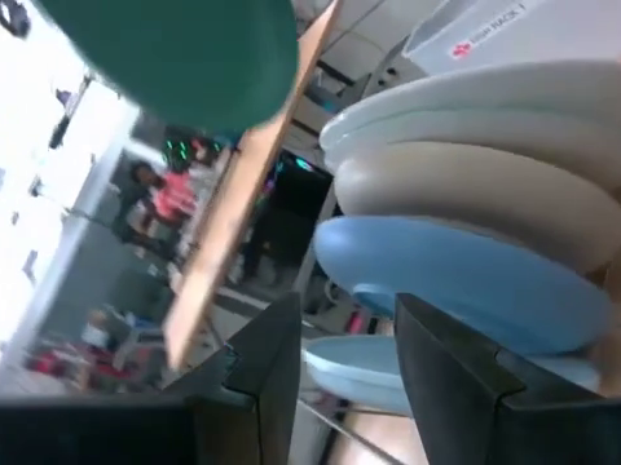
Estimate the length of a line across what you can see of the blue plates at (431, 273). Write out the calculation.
Actual size ≈ 17.3 cm
Endpoints: (315, 240), (606, 324)
Size in pixels = √((606 − 315)² + (324 − 240)²) = 303 px
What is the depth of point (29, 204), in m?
3.624
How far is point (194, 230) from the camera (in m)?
2.583
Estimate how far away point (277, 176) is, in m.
2.544
